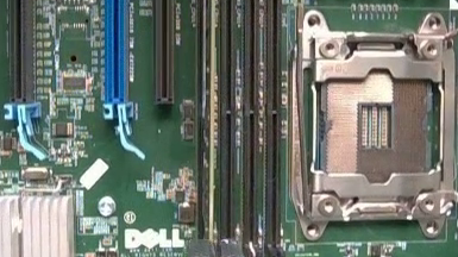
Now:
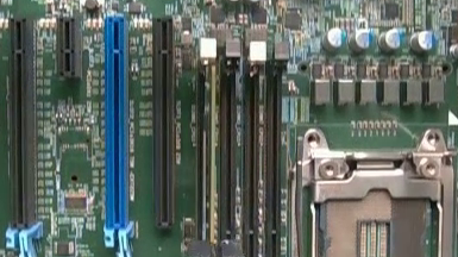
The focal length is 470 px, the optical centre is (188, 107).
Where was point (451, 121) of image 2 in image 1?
[452, 6]
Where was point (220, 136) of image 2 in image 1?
[220, 17]
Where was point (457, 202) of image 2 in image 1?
out of view
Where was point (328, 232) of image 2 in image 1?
[329, 114]
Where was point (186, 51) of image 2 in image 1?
out of view
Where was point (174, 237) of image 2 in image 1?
[173, 118]
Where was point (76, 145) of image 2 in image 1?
[75, 25]
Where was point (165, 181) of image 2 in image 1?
[165, 59]
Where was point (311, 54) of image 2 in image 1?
out of view
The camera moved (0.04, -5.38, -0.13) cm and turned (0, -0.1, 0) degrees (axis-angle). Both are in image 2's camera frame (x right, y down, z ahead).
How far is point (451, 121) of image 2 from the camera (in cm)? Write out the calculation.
Same point in image 1: (452, 6)
Lens distortion: small
Without the rotation = (452, 6) rotated by (0, 0.1, 0) degrees = (453, 6)
Shift in y = 6 - 121 = -115 px
Pixels from centre = 6 - 107 = -101 px
Depth = (focal length · move down - pixels from centre · move ahead) / shift = (470 · (-5.38) - (-101) · (-0.13)) / (-115) = (-2528.6 - 13.13) / (-115) = -2541.73 / (-115) = 22.1 cm
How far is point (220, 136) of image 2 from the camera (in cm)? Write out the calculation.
Same point in image 1: (220, 17)
Lens distortion: small
Without the rotation = (220, 17) rotated by (0, 0.1, 0) degrees = (221, 17)
Shift in y = 17 - 136 = -119 px
Pixels from centre = 17 - 107 = -90 px
Depth = (focal length · move down - pixels from centre · move ahead) / shift = (470 · (-5.38) - (-90) · (-0.13)) / (-119) = (-2528.6 - 11.7) / (-119) = -2540.3 / (-119) = 21.3 cm
